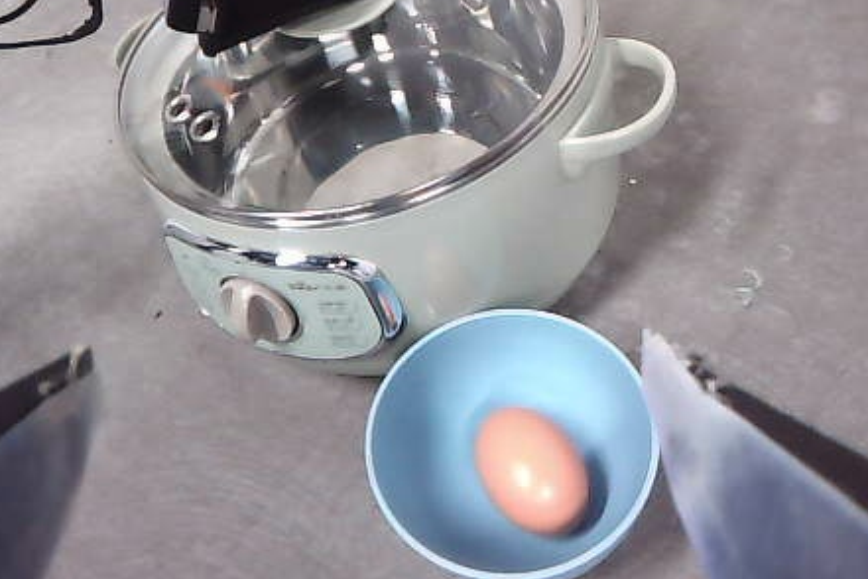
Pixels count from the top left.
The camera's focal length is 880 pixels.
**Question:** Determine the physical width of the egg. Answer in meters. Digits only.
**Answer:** 0.055

